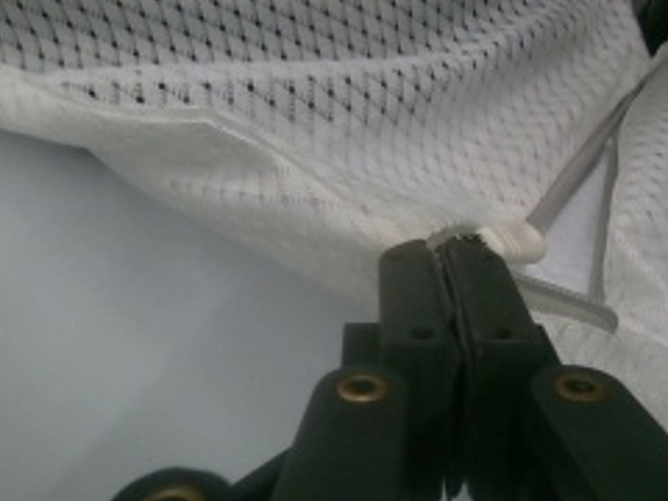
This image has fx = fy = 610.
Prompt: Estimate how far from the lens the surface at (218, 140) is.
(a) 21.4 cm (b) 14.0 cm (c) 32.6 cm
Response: b

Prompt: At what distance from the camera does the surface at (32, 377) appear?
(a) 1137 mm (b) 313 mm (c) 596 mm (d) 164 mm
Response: d

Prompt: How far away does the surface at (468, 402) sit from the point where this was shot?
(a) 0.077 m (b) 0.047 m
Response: a

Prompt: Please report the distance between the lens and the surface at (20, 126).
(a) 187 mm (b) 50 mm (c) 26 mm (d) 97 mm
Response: a

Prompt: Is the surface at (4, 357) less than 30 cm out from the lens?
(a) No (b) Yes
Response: b

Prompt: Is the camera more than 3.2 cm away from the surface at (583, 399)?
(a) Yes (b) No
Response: a

